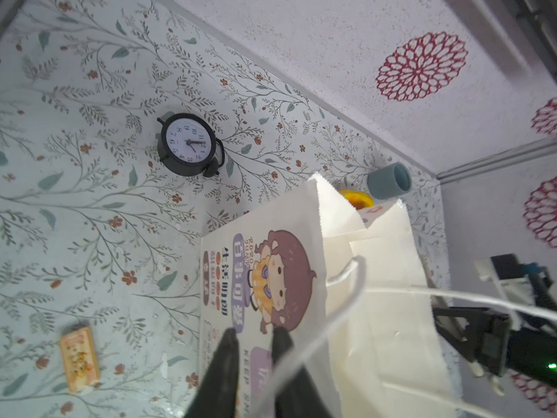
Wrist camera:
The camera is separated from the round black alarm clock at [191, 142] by 0.36 m.
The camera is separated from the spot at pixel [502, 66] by 0.53 m.
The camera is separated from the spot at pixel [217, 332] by 0.27 m.
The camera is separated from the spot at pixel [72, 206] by 0.29 m.
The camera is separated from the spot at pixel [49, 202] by 0.27 m.
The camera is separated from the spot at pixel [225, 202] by 0.41 m.
